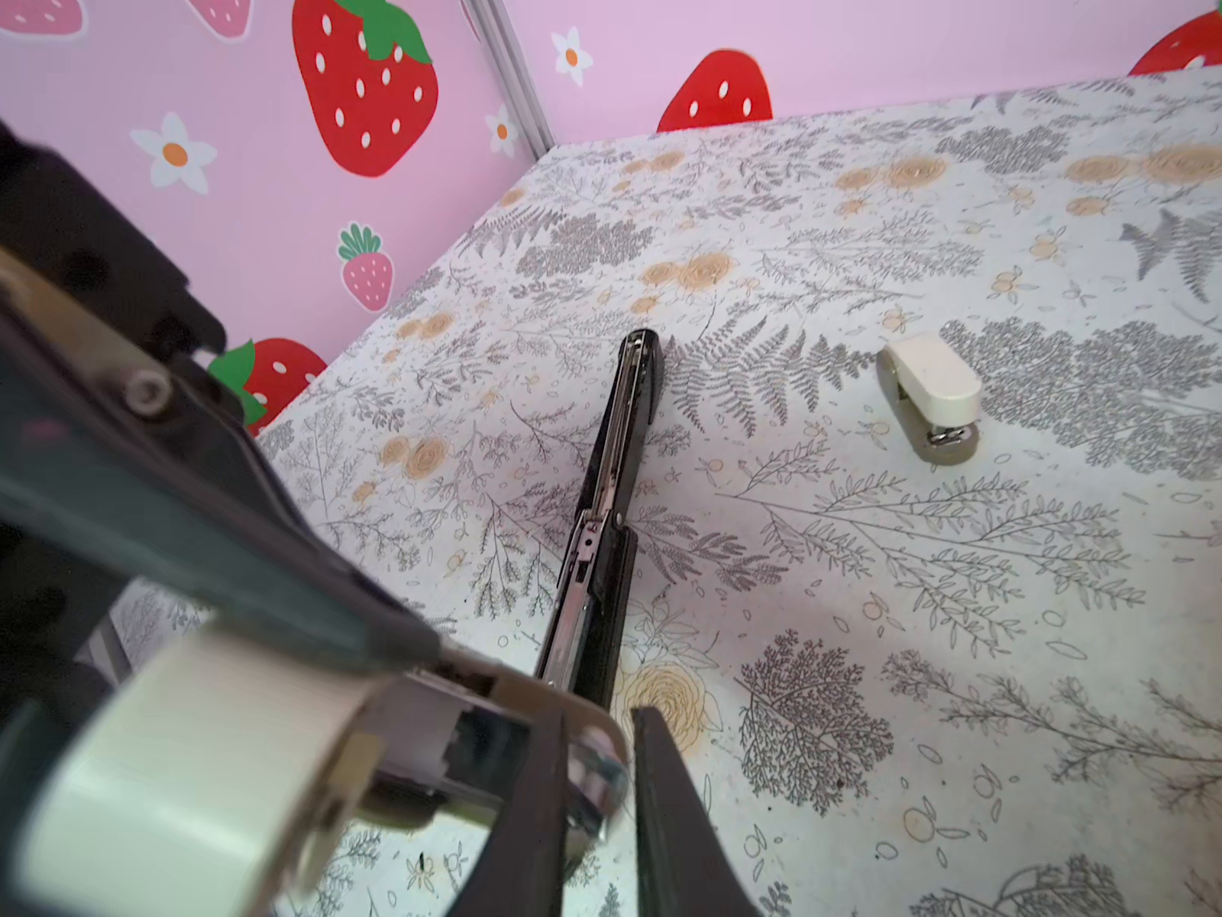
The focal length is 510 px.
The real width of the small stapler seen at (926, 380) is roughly 4.5 centimeters.
